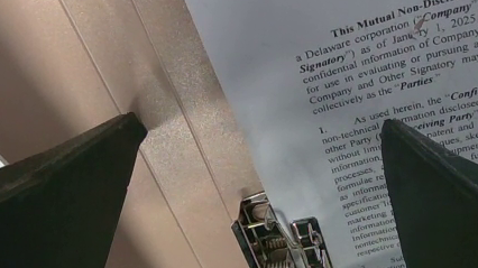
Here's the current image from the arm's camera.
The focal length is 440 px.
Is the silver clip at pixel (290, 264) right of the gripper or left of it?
Right
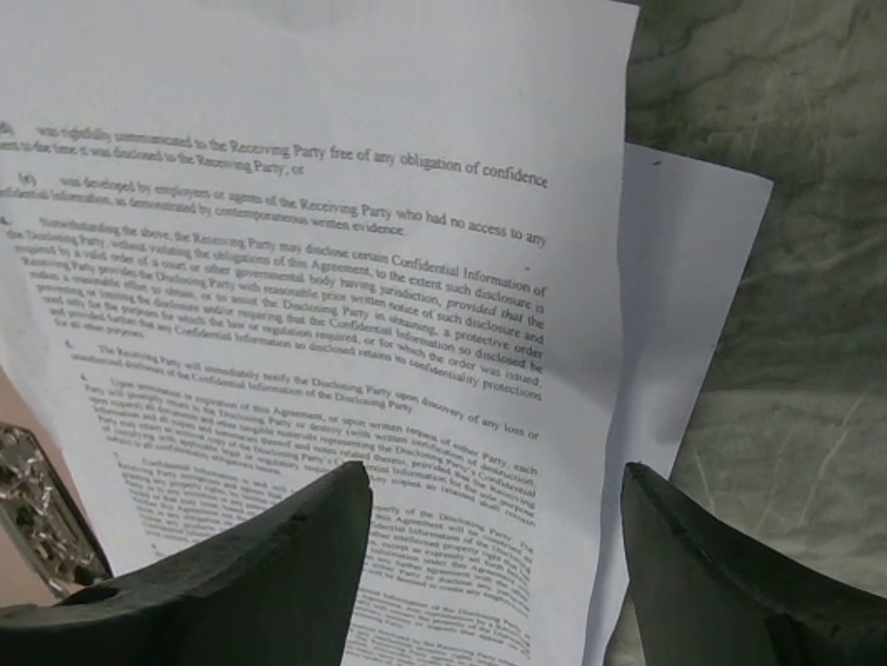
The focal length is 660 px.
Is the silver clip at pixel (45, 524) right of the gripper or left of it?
Left
